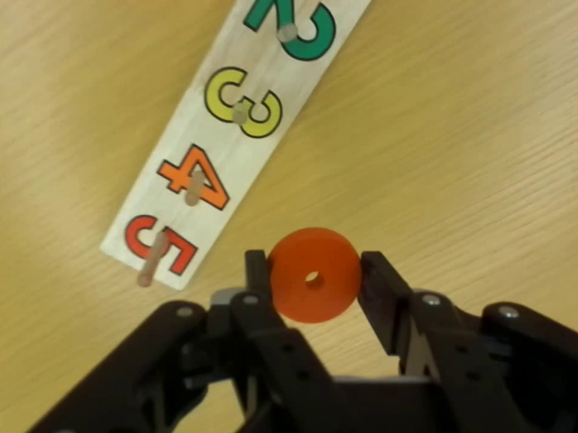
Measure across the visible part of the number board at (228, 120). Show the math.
True span ≈ 5.4 cm
Edge pixels: (184, 92), (275, 150)
Span in the image = √((275 - 184)² + (150 - 92)²) = 108 px
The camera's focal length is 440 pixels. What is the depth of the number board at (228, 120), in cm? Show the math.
Depth = focal length · true span / span in the image = 440 · 5.4 / 108 = 22.0 cm
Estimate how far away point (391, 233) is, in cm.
26.2
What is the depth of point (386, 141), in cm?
24.3
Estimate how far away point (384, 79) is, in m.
0.231
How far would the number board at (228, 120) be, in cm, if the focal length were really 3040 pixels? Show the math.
Depth = focal length · true span / span in the image = 3040 · 5.4 / 108 = 152.0 cm
